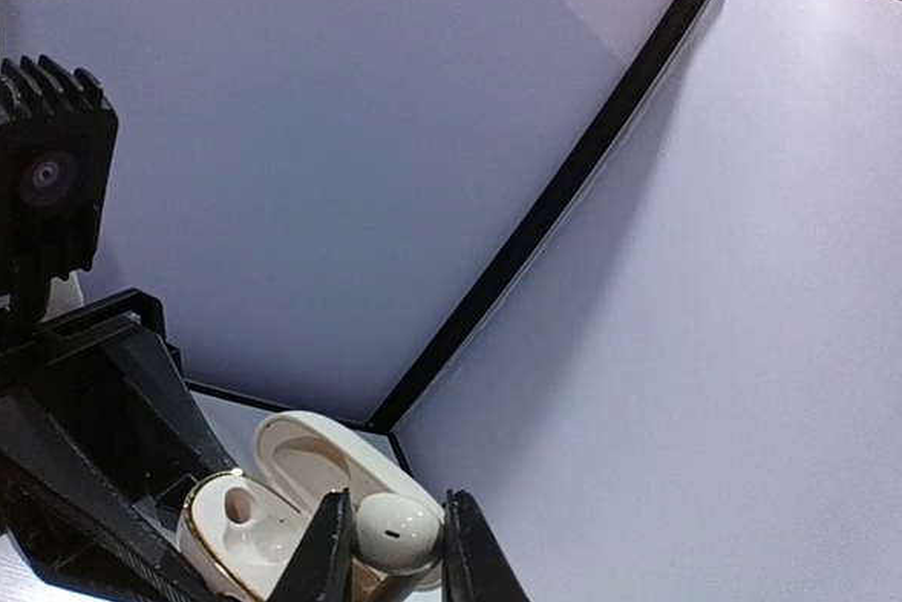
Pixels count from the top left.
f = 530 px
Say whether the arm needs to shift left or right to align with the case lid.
left
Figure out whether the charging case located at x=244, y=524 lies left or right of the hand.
left
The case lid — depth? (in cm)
10.7 cm
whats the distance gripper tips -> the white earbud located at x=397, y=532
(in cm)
1.5 cm
